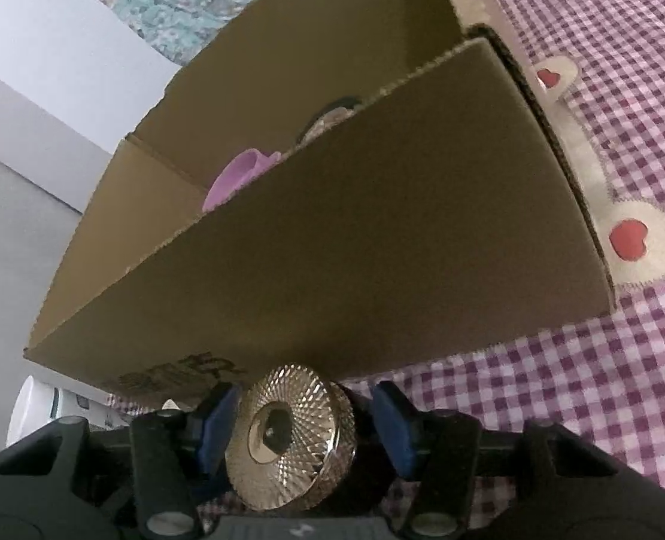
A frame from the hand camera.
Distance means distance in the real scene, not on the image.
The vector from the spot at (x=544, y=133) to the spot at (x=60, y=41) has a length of 136.9 centimetres.
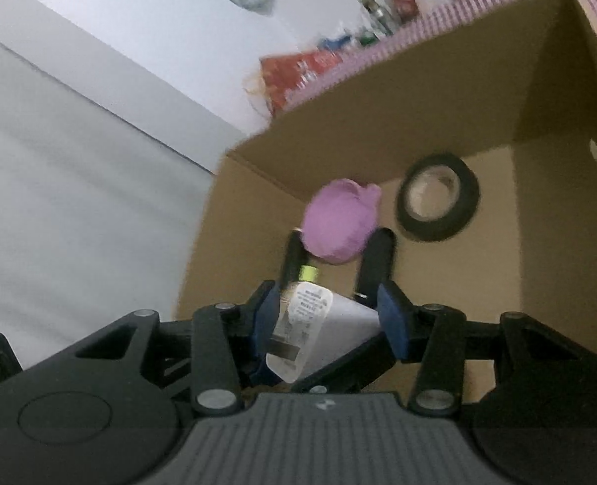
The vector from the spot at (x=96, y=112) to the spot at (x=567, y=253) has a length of 132.6 centimetres.
